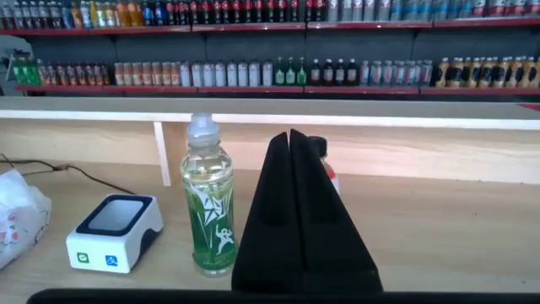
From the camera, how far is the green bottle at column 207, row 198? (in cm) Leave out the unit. 29.9
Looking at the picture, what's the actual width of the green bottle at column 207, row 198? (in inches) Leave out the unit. 2.0
